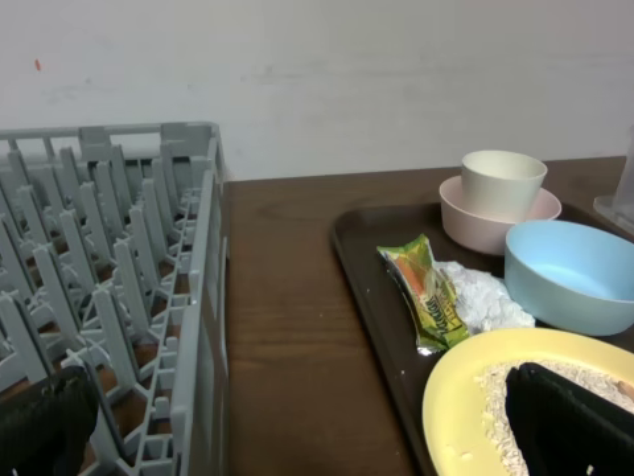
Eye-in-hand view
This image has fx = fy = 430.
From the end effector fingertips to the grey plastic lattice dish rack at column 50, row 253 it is 25.7 centimeters.
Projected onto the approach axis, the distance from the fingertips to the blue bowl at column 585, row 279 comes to 25.9 centimeters.
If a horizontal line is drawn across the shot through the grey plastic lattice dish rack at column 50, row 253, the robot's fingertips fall below it.
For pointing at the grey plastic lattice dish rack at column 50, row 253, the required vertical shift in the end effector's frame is down.
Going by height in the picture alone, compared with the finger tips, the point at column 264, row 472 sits lower.
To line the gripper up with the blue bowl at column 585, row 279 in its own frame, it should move 26.2 centimeters right and 13.0 centimeters down.
